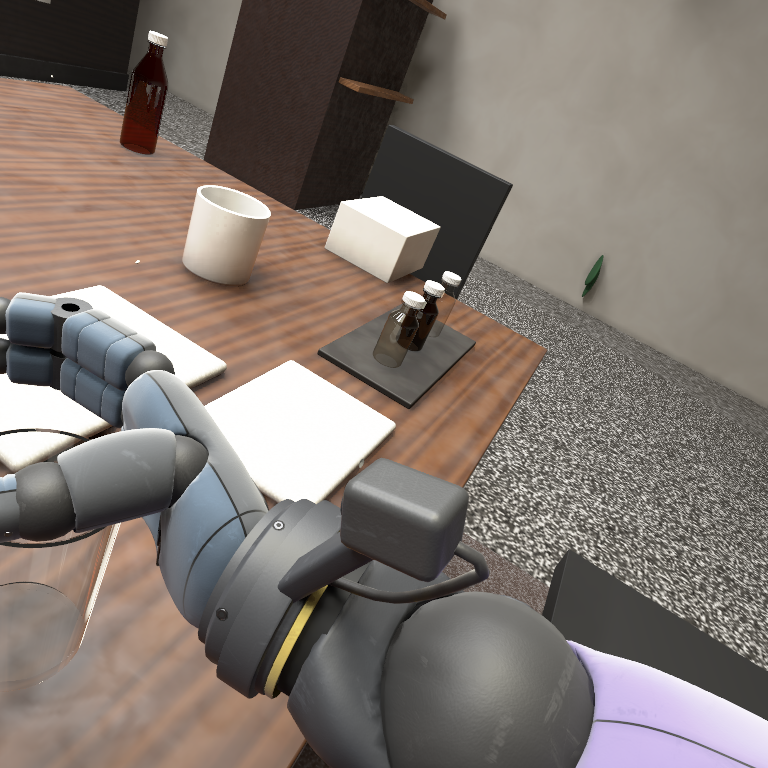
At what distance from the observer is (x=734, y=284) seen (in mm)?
3933

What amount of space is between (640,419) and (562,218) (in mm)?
1754

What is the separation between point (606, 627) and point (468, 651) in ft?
2.813

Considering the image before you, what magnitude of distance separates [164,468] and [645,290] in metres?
4.408

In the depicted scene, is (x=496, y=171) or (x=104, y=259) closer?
(x=104, y=259)

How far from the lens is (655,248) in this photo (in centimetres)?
404.7

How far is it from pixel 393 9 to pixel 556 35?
110.4 centimetres

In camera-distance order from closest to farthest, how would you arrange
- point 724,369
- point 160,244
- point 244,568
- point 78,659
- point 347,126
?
point 244,568, point 78,659, point 160,244, point 347,126, point 724,369

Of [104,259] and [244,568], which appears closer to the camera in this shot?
[244,568]

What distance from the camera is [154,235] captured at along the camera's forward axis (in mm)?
774

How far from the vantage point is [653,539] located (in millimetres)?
2141

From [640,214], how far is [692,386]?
1.160 m

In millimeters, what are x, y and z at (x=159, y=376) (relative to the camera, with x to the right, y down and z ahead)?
(-82, -3, 227)

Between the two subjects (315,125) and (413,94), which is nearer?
(315,125)

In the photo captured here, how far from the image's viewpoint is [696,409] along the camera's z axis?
11.508 ft

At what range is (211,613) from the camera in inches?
7.36

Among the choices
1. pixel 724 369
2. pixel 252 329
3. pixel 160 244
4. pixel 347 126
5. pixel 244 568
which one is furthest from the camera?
pixel 724 369

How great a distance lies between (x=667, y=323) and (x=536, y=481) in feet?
8.333

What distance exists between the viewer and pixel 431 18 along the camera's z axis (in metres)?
4.144

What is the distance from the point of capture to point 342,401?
0.597 m

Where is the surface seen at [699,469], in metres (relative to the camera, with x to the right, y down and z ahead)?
(1.434, 0.389, 2.806)

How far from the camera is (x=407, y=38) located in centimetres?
383.5

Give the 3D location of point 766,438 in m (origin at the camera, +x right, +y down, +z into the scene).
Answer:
(2.205, 0.314, 3.558)
